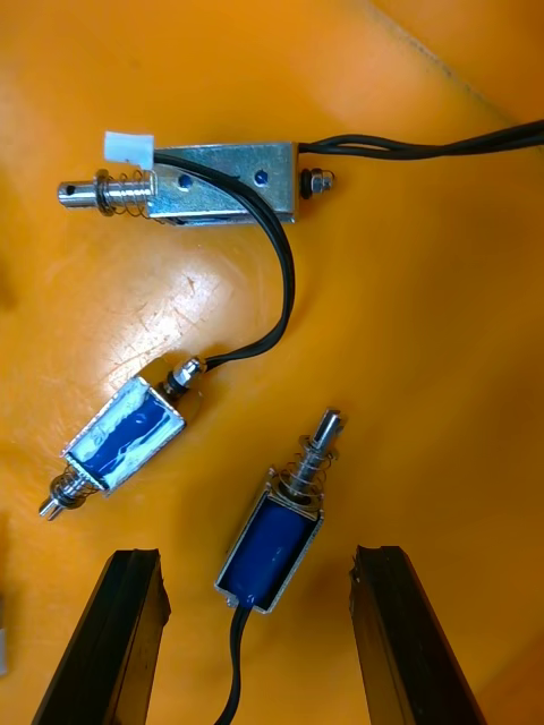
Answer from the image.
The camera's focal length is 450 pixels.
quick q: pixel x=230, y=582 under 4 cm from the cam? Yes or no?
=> no
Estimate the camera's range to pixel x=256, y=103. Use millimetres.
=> I'd say 99 mm.
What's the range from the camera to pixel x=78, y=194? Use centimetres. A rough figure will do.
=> That's 10 cm.
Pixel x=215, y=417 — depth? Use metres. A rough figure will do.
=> About 0.11 m from the camera.
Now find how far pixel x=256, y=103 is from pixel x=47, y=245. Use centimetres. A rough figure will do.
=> Around 6 cm, point to point.
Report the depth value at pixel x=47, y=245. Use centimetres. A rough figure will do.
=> It's 11 cm away.
